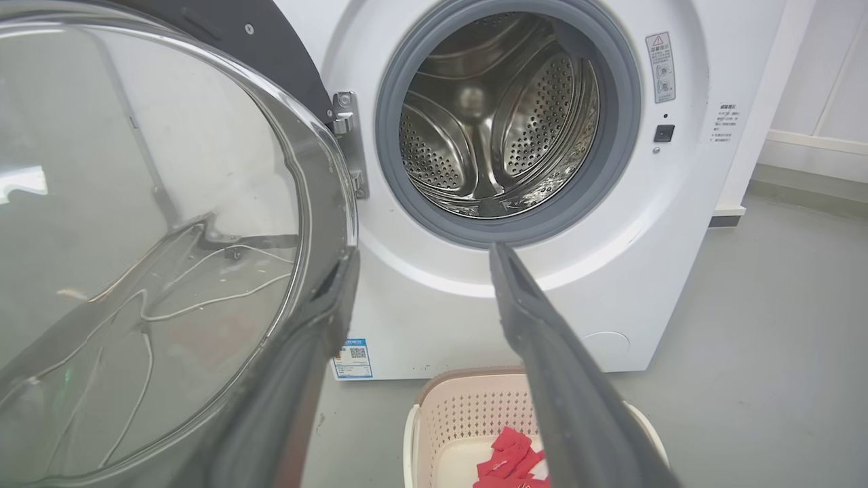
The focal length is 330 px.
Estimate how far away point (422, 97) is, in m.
0.758
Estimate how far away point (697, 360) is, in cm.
68.6
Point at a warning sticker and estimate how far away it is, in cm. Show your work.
Position in the image: (658, 45)
Opposite edges: (657, 34), (667, 100)
Apparent size = √((667 − 657)² + (100 − 34)²) = 67 px
Actual size ≈ 7.9 cm
Depth = focal length × actual size / apparent size = 330 × 7.9 / 67 = 38.9 cm
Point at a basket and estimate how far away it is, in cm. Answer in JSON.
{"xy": [475, 402], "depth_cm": 53.7}
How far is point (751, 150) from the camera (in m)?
1.022
